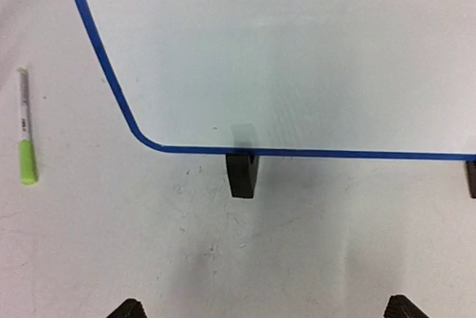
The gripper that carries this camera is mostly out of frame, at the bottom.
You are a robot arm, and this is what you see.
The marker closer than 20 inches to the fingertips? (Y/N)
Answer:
Y
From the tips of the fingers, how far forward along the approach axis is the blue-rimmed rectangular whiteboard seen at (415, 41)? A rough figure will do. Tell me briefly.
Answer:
3 inches forward.
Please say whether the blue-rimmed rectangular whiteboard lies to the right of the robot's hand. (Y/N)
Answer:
Y
